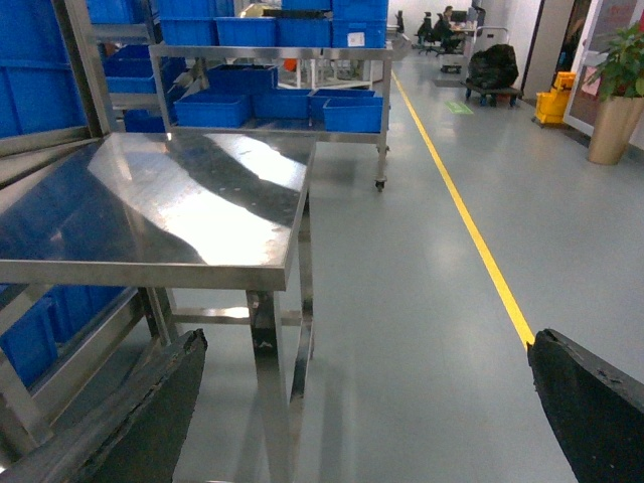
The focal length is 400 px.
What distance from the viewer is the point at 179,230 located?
23.26 inches

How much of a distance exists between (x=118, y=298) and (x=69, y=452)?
1376 mm

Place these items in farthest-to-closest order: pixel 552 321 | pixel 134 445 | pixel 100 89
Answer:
pixel 552 321 > pixel 100 89 > pixel 134 445

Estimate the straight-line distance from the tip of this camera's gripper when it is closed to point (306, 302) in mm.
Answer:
1189

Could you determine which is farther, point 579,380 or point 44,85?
point 44,85

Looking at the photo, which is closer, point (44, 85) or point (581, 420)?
point (581, 420)

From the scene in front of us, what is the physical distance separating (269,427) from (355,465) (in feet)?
1.684

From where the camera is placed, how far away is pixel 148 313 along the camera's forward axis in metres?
1.346

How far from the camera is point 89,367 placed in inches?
42.43

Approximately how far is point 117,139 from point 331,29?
186.5cm

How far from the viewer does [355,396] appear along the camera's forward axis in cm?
128.4

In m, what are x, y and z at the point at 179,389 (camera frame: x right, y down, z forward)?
(-0.031, 0.029, 0.085)

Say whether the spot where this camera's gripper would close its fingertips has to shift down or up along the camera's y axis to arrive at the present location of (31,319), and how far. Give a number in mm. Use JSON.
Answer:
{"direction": "down", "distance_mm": 134}

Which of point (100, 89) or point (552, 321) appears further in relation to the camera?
point (552, 321)

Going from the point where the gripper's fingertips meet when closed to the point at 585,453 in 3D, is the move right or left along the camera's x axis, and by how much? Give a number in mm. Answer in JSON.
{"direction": "right", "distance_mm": 44}

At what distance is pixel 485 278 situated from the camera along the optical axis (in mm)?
1863

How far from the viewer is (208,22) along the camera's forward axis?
93.46 inches

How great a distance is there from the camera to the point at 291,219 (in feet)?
2.041

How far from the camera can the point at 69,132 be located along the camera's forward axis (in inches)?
38.25

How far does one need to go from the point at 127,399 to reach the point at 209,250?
0.483 metres

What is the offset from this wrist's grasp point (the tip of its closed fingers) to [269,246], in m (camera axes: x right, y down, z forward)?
(-0.090, -0.030, 0.450)

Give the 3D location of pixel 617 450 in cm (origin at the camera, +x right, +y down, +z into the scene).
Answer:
(5.3, 3.7, 7.4)

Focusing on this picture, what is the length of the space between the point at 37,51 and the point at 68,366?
0.742m

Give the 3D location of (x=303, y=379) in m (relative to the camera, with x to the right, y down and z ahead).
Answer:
(-0.068, 0.348, 1.088)

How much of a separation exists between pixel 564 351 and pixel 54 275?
0.592 metres

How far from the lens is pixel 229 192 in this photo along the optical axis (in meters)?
0.716

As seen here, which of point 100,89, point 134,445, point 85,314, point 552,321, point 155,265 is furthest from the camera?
point 552,321
